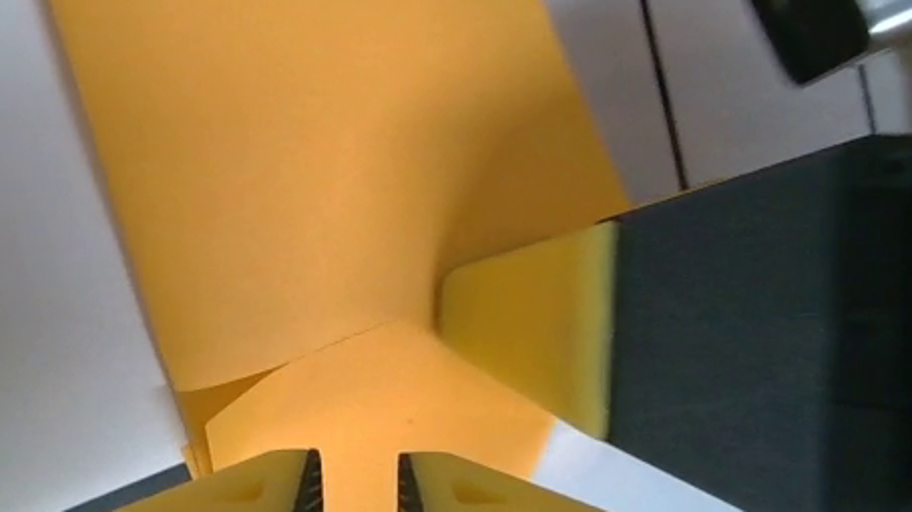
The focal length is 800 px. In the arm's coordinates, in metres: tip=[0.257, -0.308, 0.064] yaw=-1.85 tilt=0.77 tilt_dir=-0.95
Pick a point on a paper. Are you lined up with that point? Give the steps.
Paper: pixel (294, 73)
Going straight down, the gripper lands at: (196, 421)
Gap right in the picture ≈ 0.016 m
Gap up in the picture ≈ 0.064 m
Picture right, in the arm's axes = (cos(yaw), sin(yaw)) = (cos(-1.85), sin(-1.85)) = (-0.276, -0.961)
Picture up, in the arm's axes = (-sin(yaw), cos(yaw)) = (0.961, -0.276)
Move = gap right * picture right + gap up * picture up = 0.016 * (-0.276, -0.961) + 0.064 * (0.961, -0.276) = (0.057, -0.033) m
Goal = tip + move = (0.257, -0.308) + (0.057, -0.033) = (0.314, -0.341) m
Length of the move = sqrt(0.057^2 + (-0.033)^2) = 0.066 m
Lined up (within 0.02 m)? 0.066 >= 0.02, so no
